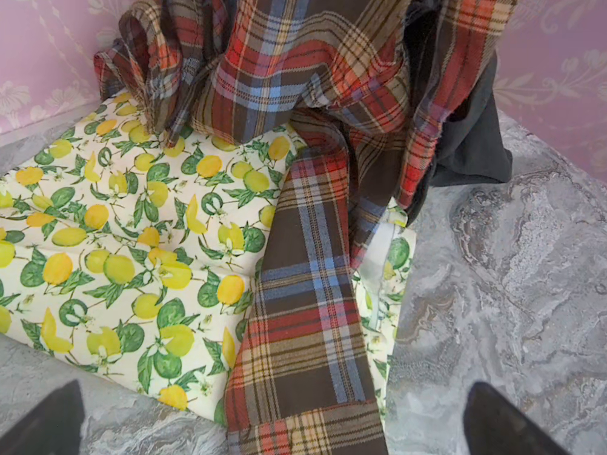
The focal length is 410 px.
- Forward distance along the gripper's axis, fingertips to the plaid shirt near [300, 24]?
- about 185 mm
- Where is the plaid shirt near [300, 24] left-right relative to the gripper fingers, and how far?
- right 18 mm
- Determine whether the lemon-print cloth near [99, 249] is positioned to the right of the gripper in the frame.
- no
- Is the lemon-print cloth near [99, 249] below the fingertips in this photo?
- no
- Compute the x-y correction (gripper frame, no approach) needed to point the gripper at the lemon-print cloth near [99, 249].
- left 134 mm and down 106 mm
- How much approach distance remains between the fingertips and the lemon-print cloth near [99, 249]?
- about 203 mm
